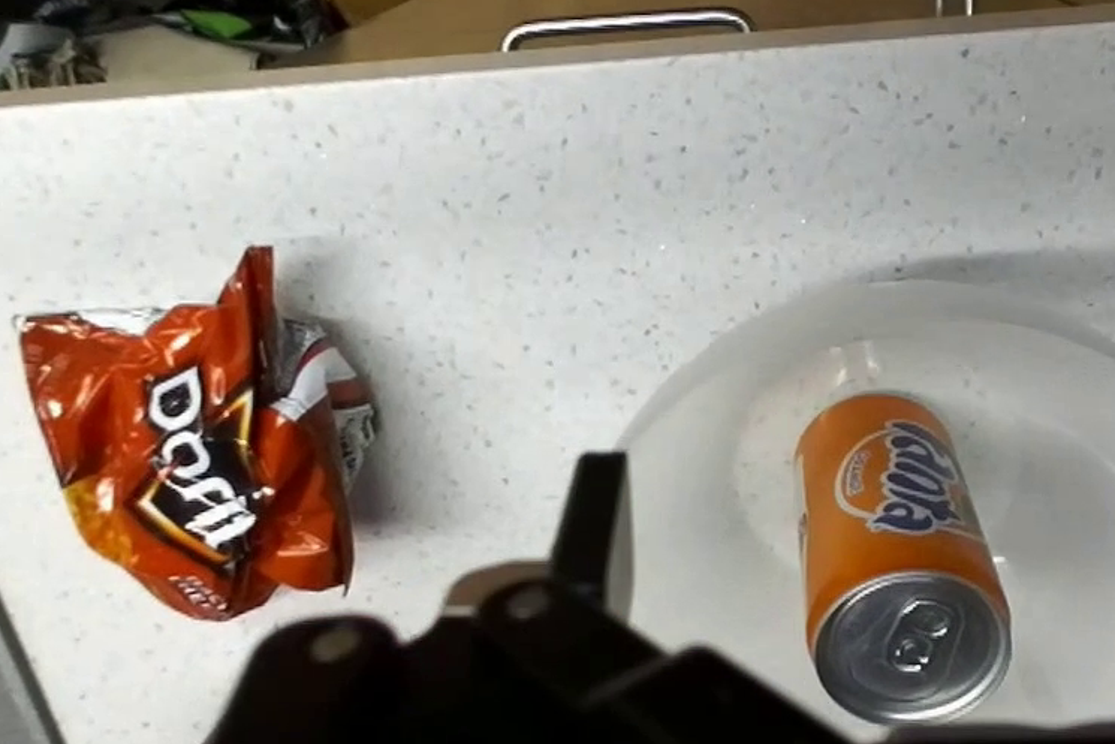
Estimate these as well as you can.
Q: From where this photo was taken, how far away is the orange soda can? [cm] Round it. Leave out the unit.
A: 29
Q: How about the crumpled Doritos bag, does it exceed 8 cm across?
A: yes
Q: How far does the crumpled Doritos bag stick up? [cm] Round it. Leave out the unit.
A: 7
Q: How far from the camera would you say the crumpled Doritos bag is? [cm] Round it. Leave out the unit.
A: 33
